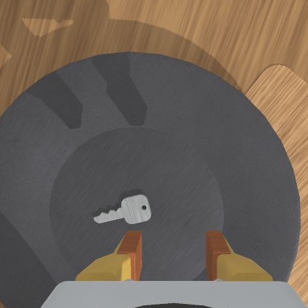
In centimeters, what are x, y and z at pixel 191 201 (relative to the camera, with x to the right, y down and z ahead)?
(3.0, 3.9, 21.7)

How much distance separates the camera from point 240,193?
0.207 metres

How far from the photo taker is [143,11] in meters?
0.211

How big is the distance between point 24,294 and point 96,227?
0.259ft

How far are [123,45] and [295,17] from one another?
134 mm

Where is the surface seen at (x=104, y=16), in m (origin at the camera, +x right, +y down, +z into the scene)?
(-0.039, -0.108, 0.215)

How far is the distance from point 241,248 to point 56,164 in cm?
16.4

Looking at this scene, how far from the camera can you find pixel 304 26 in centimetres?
19.8

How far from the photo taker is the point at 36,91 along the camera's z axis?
8.05 inches

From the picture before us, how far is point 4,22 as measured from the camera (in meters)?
0.225

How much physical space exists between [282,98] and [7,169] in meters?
0.224

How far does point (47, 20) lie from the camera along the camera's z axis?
0.221 metres

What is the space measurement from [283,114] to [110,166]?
0.144m

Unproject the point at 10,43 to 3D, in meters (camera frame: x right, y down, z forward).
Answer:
(-0.116, -0.089, 0.226)

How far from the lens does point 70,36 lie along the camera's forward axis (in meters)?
0.220

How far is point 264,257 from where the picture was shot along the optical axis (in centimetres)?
20.2

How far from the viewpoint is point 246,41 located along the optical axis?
20.4 cm

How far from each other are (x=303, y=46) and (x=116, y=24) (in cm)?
14.7
